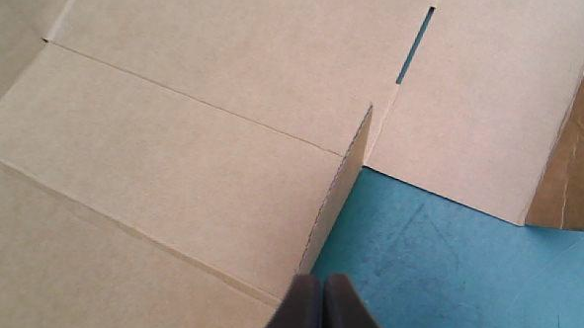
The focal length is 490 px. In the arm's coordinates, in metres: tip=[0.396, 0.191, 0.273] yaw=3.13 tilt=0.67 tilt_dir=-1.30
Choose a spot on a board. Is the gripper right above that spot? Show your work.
Board: pixel (199, 154)
Spot straight below the gripper: (378, 316)
Offset right in the picture: about -0.123 m
Offset up in the picture: about 0.109 m
Picture right, in the arm's axes = (cos(yaw), sin(yaw)) = (cos(3.13), sin(3.13)) = (-1.000, 0.012)
Picture up, in the arm's axes = (-sin(yaw), cos(yaw)) = (-0.012, -1.000)
Move = offset right * picture right + offset up * picture up = -0.123 * (-1.000, 0.012) + 0.109 * (-0.012, -1.000) = (0.122, -0.110) m
New position = tip + move = (0.396, 0.191) + (0.122, -0.110) = (0.518, 0.081) m
Length of the move = sqrt(0.122^2 + (-0.110)^2) = 0.164 m
Lined up (within 0.02 m)? 0.164 >= 0.02, so no
